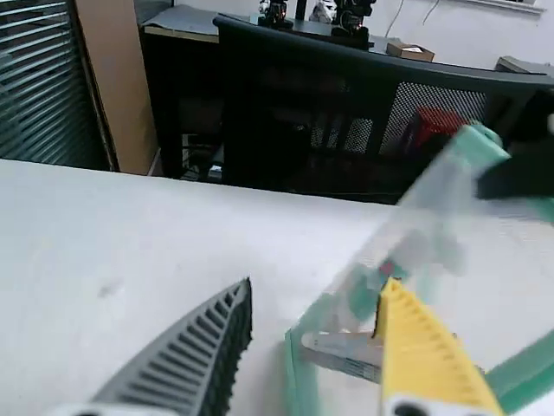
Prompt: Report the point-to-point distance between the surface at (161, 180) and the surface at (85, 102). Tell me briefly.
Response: Approximately 62.2 cm.

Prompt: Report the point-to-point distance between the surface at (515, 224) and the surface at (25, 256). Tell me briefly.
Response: Approximately 40.1 cm.

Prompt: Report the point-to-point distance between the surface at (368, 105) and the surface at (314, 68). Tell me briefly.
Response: Approximately 10.0 cm.

